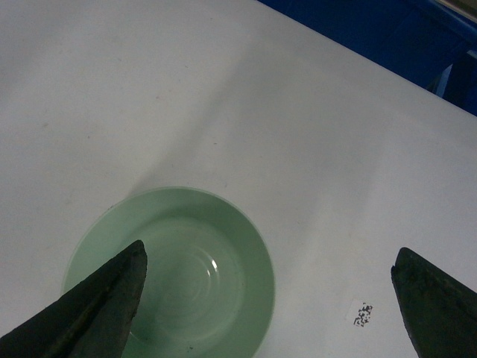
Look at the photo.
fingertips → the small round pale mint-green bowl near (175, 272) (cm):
13.0
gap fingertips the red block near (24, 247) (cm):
Not visible.
